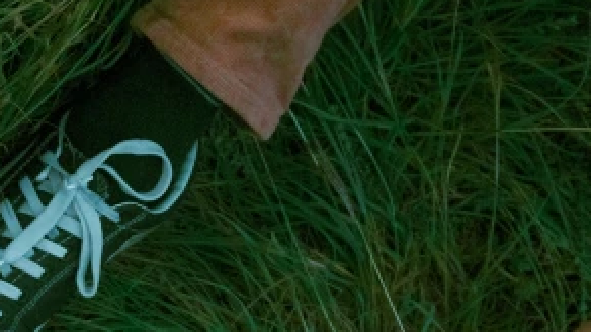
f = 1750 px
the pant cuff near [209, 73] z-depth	104.6 centimeters
